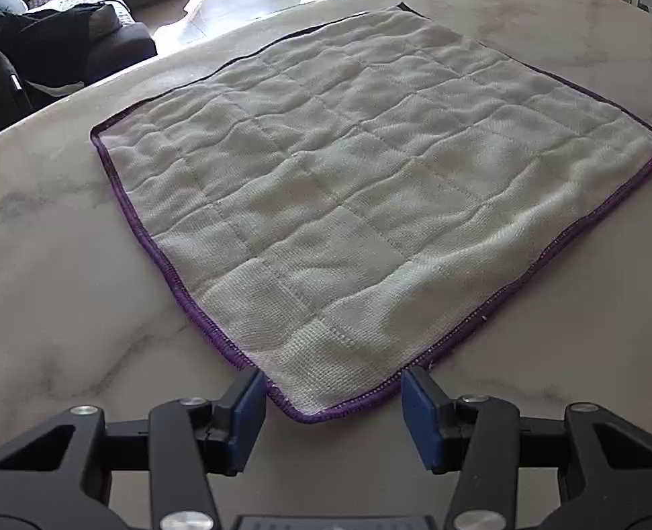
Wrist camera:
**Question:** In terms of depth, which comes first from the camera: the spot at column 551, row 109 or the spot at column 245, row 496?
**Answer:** the spot at column 245, row 496

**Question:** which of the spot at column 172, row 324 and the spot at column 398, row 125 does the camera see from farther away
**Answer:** the spot at column 398, row 125

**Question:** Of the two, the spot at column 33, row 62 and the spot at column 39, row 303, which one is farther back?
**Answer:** the spot at column 33, row 62

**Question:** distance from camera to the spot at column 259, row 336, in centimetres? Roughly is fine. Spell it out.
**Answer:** twenty centimetres

